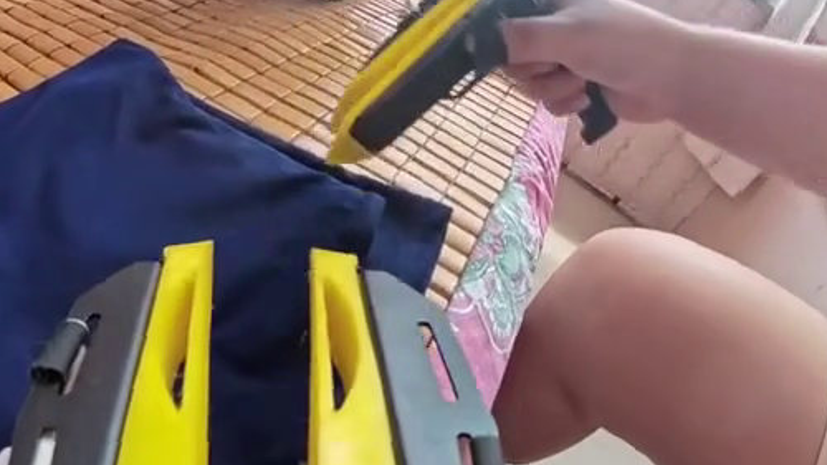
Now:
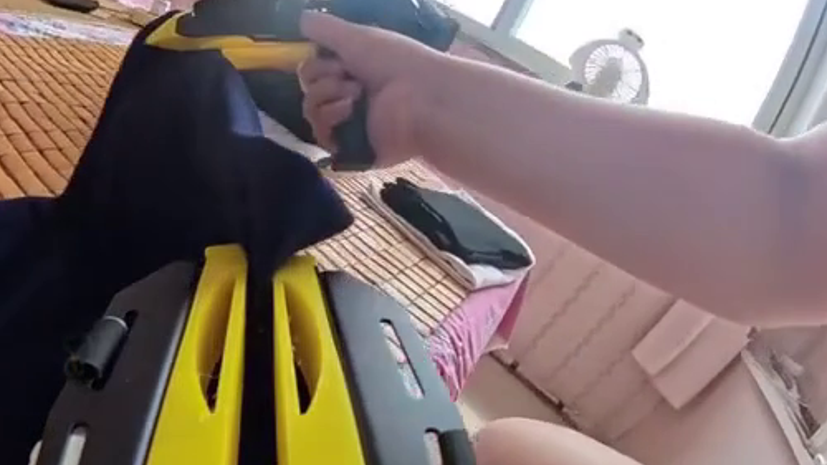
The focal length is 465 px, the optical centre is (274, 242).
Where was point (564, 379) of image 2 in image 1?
[616, 173]
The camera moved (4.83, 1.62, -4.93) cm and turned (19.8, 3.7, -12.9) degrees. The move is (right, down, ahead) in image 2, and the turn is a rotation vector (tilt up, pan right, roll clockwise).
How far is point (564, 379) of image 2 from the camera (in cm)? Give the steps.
In image 1: (616, 173)
Lens distortion: too large to triangulate
Depth ≈ 178.1 cm
